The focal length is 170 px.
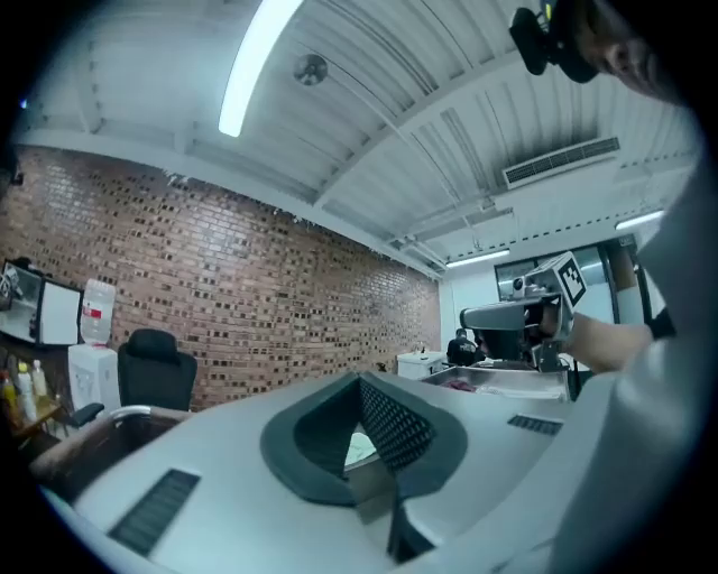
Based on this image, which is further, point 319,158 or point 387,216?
point 387,216

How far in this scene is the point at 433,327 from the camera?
529.5 centimetres

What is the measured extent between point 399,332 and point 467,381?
3344mm

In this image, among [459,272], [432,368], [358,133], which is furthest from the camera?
[459,272]

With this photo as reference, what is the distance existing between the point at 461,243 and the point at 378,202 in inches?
115.10

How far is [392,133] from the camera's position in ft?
5.407

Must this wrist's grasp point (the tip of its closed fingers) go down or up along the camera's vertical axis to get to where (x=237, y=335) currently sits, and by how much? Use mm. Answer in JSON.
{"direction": "down", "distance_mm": 648}

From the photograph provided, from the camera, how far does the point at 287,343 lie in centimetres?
228.1

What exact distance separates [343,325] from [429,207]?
2.954 meters

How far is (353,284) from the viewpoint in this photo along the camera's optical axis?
3361mm

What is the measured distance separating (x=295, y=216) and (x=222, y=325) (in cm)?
205.7

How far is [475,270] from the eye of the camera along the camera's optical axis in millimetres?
5129

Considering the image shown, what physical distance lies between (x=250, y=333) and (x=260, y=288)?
635mm

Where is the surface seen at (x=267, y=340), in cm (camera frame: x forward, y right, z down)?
(210.6, -132.5, 81.2)

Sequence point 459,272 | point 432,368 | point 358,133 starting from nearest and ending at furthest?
point 358,133
point 432,368
point 459,272

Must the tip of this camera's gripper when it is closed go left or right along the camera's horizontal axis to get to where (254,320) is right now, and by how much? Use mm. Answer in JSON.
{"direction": "left", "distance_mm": 1486}

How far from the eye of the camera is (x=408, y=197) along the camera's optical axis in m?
3.047

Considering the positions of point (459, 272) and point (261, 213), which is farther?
point (459, 272)

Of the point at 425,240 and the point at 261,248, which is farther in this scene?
the point at 425,240

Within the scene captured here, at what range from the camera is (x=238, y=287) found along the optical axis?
1.980m

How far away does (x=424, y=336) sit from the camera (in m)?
4.840

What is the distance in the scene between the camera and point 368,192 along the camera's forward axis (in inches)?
116.53

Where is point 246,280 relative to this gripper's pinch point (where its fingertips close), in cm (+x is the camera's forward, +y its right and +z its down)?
(195.4, -161.3, -7.1)

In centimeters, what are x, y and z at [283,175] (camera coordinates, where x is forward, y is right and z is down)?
(254.5, -140.8, -189.3)

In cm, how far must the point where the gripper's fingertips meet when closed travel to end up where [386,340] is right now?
384.9

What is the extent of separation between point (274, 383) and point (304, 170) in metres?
3.389

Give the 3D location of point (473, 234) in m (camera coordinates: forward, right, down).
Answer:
(3.868, 2.894, -1.234)
